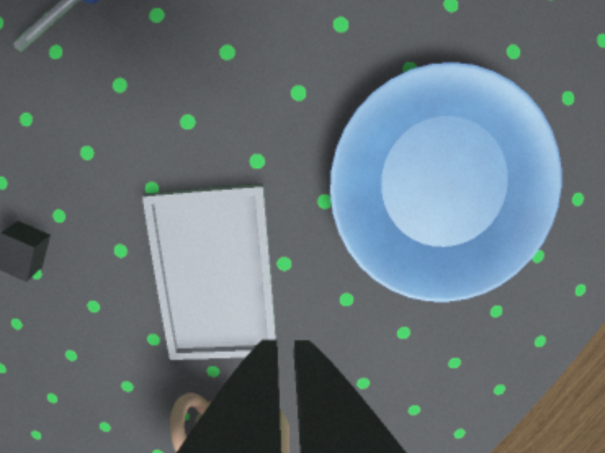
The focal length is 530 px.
Estimate the sideways and vertical offset of the screwdriver from the gripper's line of sight. (Unit: mm) Return JSON. Positive means right and down.
Answer:
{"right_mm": -135, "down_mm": -120}
Please report the left/right offset of the cube from the gripper. (Unit: mm) Return JSON. Count right as positive.
Answer:
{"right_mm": -176}
How far must the arm move sideways so the gripper is aligned with the plate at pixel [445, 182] (mm)? Return JSON. Positive means right.
Answer:
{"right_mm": 115}
